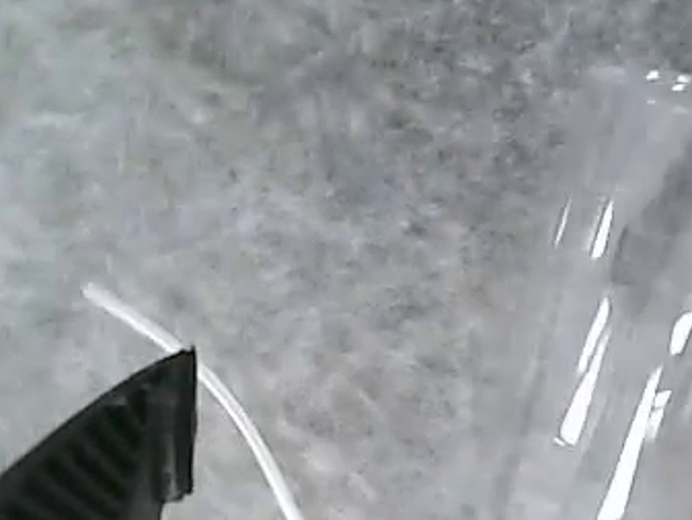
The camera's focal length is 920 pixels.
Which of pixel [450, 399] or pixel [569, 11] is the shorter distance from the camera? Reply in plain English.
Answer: Pixel [569, 11] is closer to the camera.
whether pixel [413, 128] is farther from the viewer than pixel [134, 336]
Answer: no
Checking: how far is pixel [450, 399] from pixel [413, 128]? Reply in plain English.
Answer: It's about 5.9 centimetres.
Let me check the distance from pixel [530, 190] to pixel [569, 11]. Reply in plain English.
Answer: approx 3.4 centimetres
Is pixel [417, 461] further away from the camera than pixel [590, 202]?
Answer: yes
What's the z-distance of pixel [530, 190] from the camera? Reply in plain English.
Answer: Estimated at 17.9 centimetres.
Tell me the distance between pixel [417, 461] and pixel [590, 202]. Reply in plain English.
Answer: The distance is about 6.9 centimetres.
